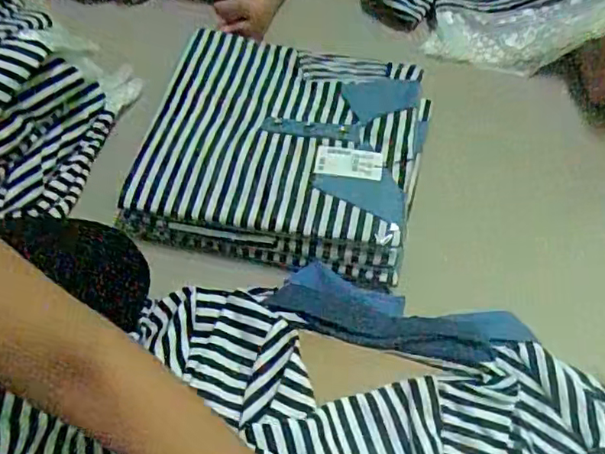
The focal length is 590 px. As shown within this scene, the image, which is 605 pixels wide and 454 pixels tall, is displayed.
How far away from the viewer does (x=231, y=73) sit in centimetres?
66.2

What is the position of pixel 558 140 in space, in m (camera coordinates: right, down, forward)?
(0.324, -0.110, 0.745)

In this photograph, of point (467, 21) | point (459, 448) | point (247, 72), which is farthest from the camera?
point (467, 21)

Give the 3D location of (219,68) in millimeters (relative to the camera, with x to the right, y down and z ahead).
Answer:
(-93, -178, 662)

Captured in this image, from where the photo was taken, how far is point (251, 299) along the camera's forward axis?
0.537 meters

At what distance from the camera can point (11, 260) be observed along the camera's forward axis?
0.957 ft

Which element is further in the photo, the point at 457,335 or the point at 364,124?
the point at 364,124

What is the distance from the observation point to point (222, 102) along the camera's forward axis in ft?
2.106

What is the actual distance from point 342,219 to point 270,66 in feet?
0.761

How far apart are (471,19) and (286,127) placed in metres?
0.372

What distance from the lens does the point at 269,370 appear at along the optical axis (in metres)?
0.501

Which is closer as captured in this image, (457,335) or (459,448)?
(459,448)

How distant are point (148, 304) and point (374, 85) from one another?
341mm

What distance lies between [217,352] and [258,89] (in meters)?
0.308

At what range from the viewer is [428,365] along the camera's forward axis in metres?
0.506

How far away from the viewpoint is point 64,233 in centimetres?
53.4

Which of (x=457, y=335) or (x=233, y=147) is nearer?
(x=457, y=335)

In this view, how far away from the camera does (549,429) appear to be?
48.9cm

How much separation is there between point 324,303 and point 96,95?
0.351 meters

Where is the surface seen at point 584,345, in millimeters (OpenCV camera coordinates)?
(327, 137, 681)

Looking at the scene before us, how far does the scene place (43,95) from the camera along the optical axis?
21.90 inches

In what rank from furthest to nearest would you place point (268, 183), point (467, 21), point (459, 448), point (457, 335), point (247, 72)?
point (467, 21) > point (247, 72) > point (268, 183) > point (457, 335) > point (459, 448)

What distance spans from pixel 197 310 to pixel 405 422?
0.204 meters
